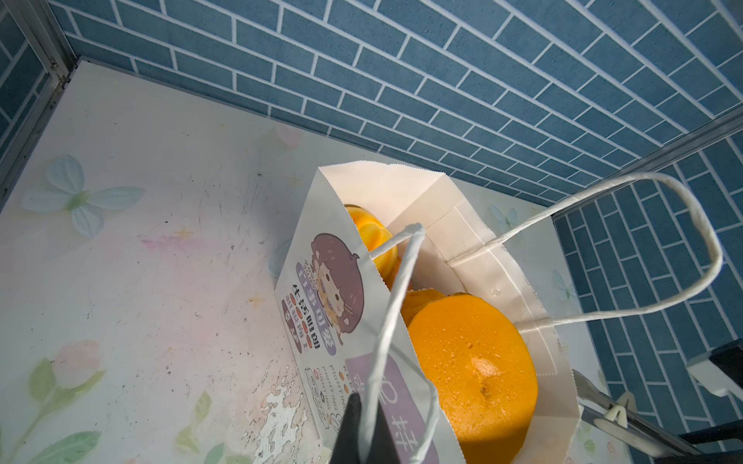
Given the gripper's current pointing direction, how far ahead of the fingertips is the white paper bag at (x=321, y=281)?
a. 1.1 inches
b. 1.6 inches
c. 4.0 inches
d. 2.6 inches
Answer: c
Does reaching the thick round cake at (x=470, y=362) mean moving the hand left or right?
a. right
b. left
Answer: a
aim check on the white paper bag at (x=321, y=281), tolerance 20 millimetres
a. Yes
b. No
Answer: b
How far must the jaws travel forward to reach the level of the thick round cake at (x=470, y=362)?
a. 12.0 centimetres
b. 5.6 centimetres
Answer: b
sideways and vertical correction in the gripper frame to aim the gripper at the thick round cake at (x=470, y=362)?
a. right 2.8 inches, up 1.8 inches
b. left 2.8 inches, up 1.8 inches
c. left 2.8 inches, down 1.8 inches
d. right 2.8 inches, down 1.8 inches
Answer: d
